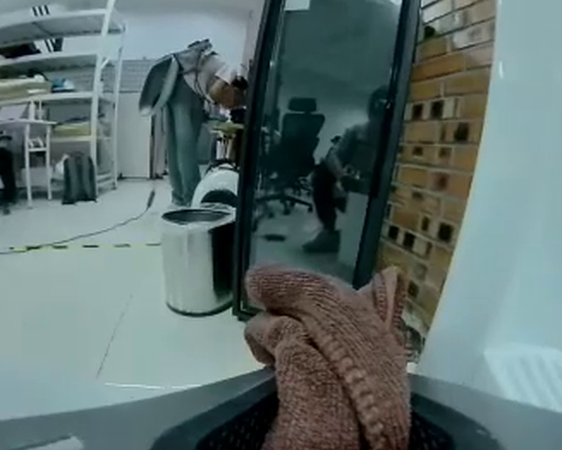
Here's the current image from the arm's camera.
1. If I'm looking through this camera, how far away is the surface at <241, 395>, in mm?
roughly 74 millimeters
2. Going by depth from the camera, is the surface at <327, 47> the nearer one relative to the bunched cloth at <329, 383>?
no
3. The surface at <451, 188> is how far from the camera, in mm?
roughly 520 millimeters
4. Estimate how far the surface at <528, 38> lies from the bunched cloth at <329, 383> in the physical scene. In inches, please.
roughly 5.2 inches
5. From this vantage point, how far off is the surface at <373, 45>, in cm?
roughly 50.3 centimeters
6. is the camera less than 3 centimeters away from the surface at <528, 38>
no
